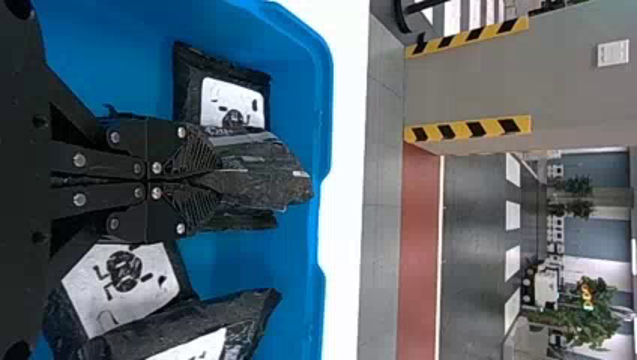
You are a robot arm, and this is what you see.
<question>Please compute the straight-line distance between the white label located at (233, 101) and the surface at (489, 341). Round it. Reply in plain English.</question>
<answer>Measured in 3D, the distance from the white label located at (233, 101) to the surface at (489, 341) is 521 centimeters.</answer>
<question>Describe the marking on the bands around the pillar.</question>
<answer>The bands have alternating yellow and black diagonal hazard stripes.</answer>
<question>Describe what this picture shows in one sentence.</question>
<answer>A black gripper pinches a shiny dark package over a bin holding similar packages, with an indoor space with a pillar and plants appearing sideways beyond a white surface.</answer>
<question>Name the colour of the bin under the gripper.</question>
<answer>Bright blue</answer>
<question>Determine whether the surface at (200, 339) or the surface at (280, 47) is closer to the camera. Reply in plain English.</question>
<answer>Between the surface at (200, 339) and the surface at (280, 47), the one more in the foreground is the surface at (200, 339).</answer>
